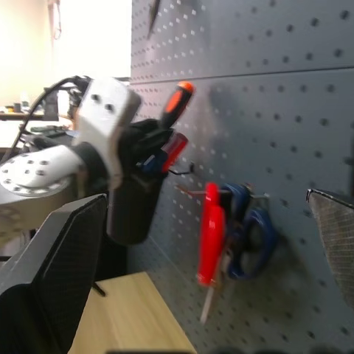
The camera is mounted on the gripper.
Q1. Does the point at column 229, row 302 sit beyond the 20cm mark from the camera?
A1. yes

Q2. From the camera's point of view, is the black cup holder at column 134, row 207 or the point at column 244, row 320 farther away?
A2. the black cup holder at column 134, row 207

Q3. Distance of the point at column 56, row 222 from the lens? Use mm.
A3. 78mm

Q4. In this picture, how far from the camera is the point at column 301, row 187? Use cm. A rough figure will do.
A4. 23cm

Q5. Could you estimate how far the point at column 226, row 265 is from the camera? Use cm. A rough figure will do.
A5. 27cm

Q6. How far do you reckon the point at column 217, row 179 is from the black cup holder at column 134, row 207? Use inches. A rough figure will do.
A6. 5in

